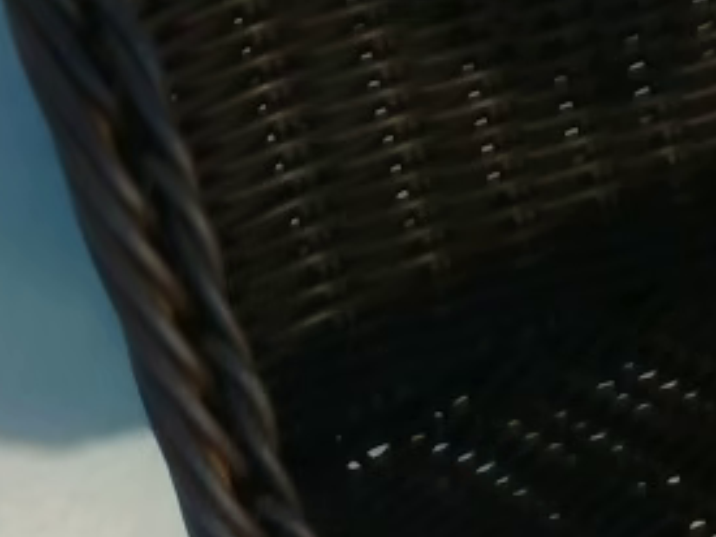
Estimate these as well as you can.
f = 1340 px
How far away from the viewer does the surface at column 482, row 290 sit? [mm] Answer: About 260 millimeters
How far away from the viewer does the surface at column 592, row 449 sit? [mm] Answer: About 239 millimeters
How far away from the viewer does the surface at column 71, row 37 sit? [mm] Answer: About 158 millimeters
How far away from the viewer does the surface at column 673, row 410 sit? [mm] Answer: About 244 millimeters
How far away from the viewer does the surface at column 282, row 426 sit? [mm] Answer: About 246 millimeters
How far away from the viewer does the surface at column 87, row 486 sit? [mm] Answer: About 242 millimeters
